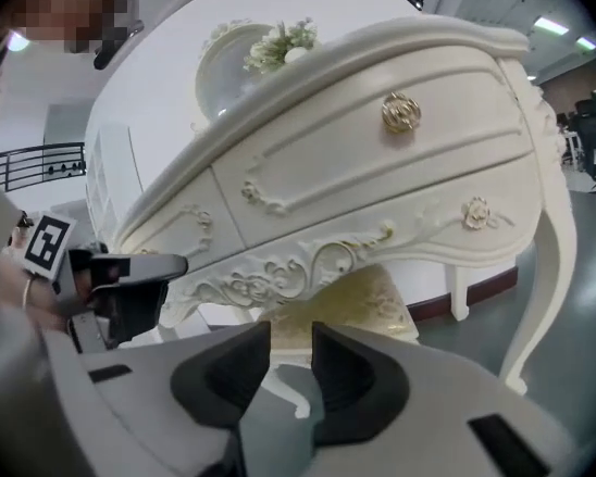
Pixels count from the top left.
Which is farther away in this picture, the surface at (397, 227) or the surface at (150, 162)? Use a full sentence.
Out of the surface at (397, 227) and the surface at (150, 162), the one further from the camera is the surface at (150, 162).
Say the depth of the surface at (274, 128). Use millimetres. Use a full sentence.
The surface at (274, 128) lies at roughly 149 millimetres from the camera.
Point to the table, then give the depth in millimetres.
(374, 165), 137 millimetres
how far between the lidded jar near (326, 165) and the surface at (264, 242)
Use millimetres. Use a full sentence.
This photo doesn't show any lidded jar.
